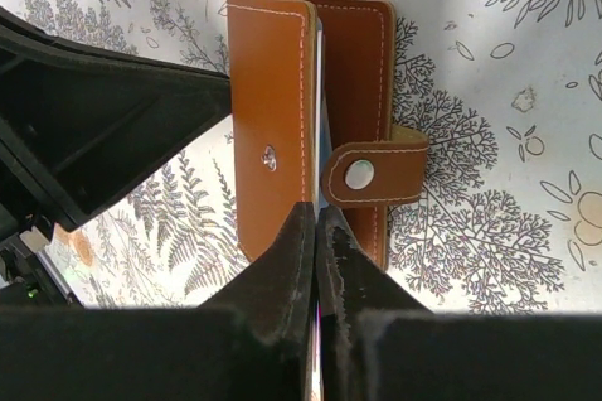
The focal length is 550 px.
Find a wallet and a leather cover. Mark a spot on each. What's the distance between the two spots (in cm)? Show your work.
Wallet: pixel (302, 40), depth ~ 15.2 cm
Leather cover: pixel (270, 22), depth ~ 16.7 cm
Difference across the image ~ 1.4 cm
Depth difference = 16.7 - 15.2 = 1.5 cm
Straight-line distance = sqrt(difference across the image**2 + depth difference**2) = sqrt(1.4**2 + 1.5**2) = 2.1 cm
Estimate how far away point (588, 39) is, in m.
0.14
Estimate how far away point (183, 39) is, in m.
0.26
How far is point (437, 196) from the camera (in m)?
0.19
